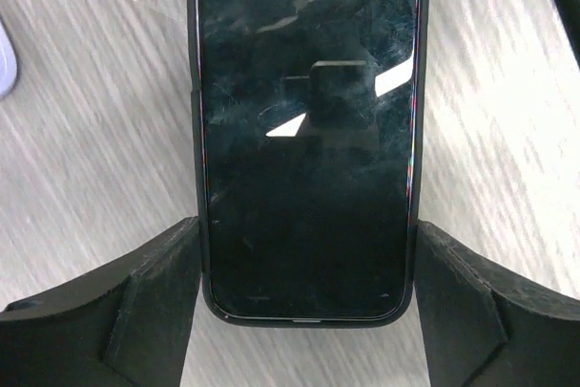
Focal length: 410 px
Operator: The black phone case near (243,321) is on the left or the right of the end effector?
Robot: left
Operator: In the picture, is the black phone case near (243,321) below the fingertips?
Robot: yes
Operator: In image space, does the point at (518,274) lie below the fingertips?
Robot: yes
